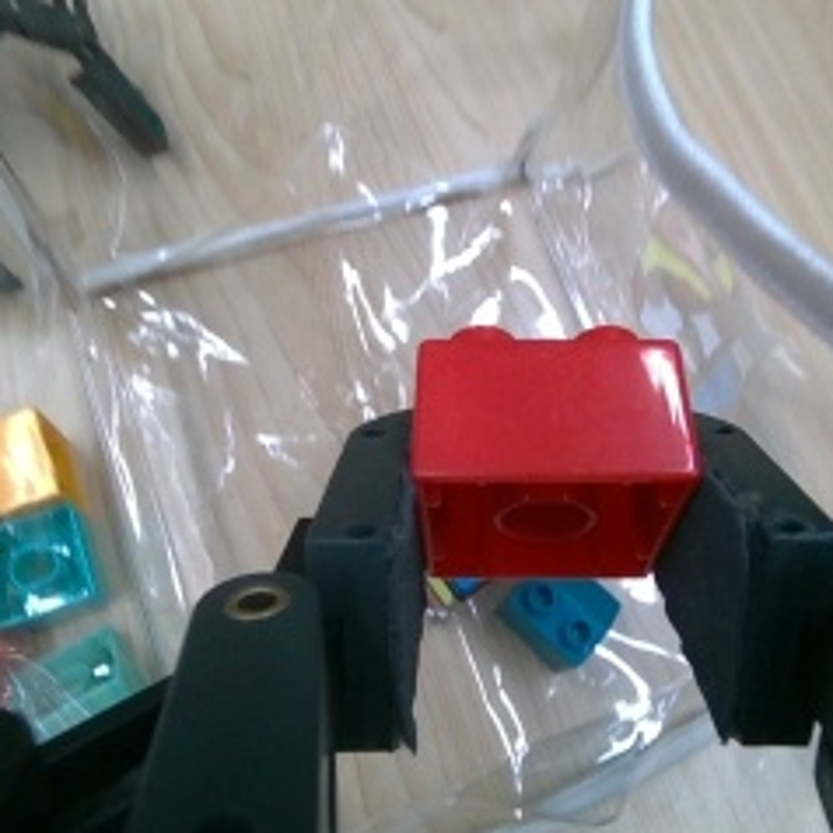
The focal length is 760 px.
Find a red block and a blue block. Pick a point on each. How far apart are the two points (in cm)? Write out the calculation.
Red block: at (554, 425), depth ~ 8.7 cm
Blue block: at (33, 561), depth ~ 23.6 cm
Gap in the image plane ~ 15.4 cm
Depth gap = 23.6 - 8.7 = 14.9 cm
Total distance = sqrt(gap in the image plane**2 + depth gap**2) = sqrt(15.4**2 + 14.9**2) = 21.4 cm
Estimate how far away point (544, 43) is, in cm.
37.1
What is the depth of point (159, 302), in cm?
29.3
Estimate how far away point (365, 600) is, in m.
0.073
